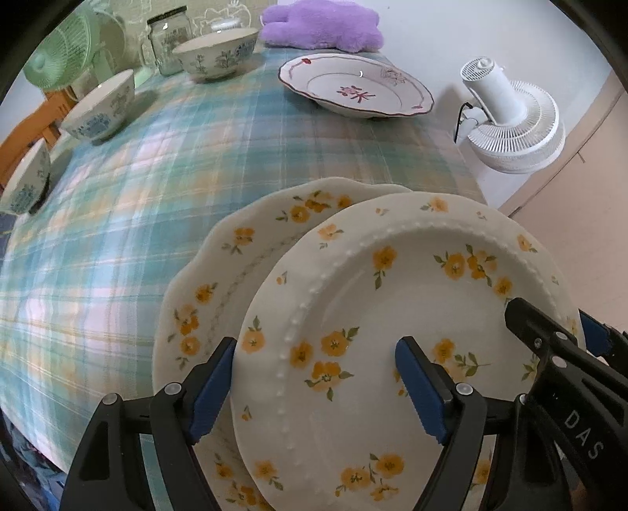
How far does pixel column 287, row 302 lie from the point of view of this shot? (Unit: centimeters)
about 10.6 cm

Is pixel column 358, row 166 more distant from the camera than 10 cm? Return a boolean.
true

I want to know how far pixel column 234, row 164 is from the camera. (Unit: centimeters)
about 17.7 cm

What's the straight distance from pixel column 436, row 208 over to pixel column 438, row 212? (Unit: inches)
about 0.1 in

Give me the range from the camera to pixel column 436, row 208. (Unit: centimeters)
about 11.9 cm

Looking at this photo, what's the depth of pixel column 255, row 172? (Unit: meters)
about 0.174 m

